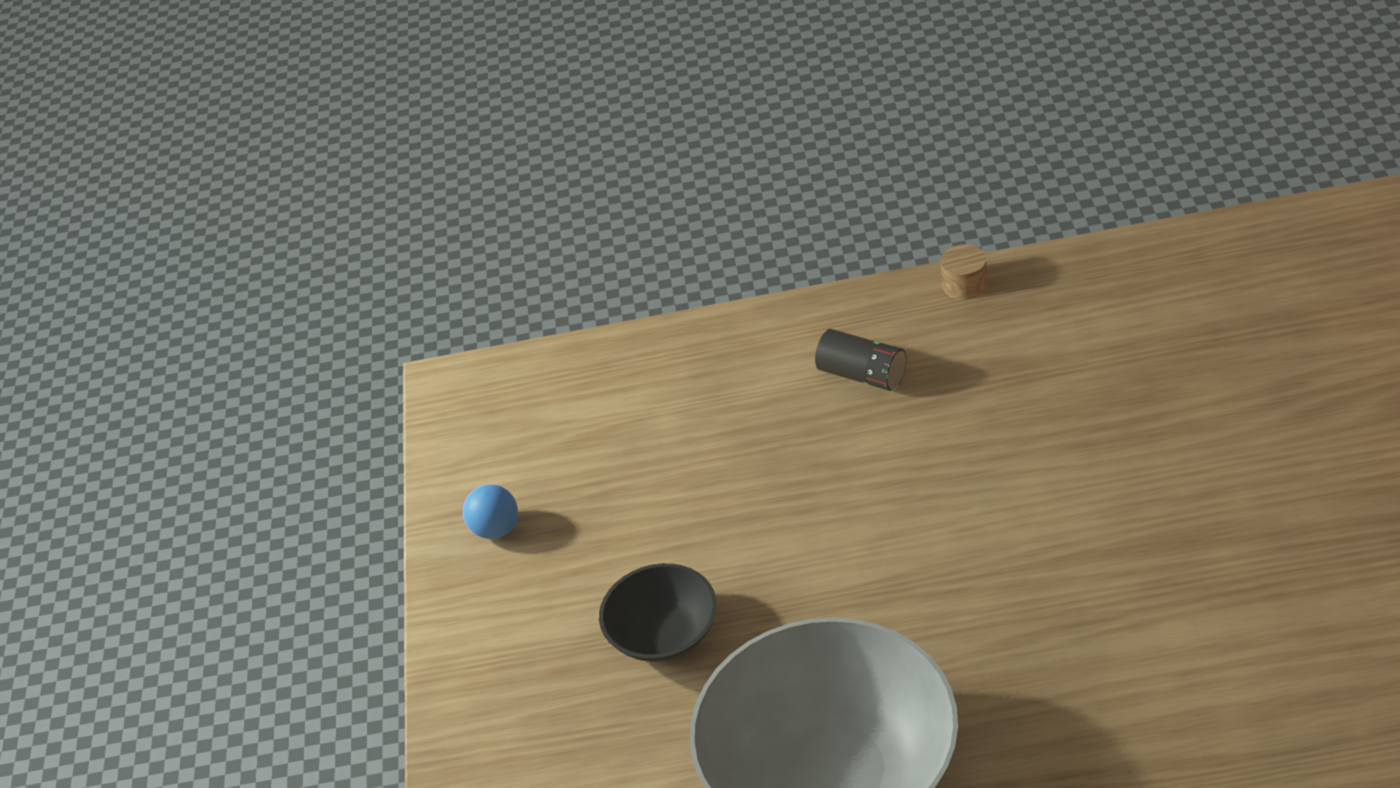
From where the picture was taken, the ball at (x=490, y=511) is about 1.43 m away.
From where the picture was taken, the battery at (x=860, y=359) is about 1.48 m away.
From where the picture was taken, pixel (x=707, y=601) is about 1.36 m away.
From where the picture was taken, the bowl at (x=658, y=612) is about 1.38 m away.
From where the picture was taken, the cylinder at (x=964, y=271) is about 1.54 m away.
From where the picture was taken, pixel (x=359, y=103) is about 3.32 m away.
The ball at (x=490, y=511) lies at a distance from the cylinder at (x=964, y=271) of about 0.41 m.
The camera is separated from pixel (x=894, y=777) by 1.25 m.
